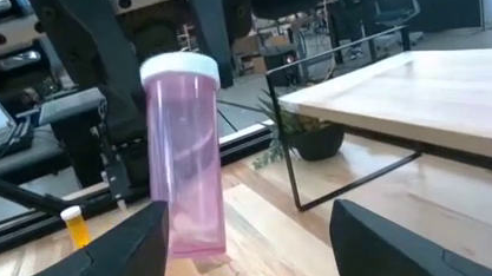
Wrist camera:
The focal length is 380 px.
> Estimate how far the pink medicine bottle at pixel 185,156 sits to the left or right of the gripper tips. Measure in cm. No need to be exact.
2 left
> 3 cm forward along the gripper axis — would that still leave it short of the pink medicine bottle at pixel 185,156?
no
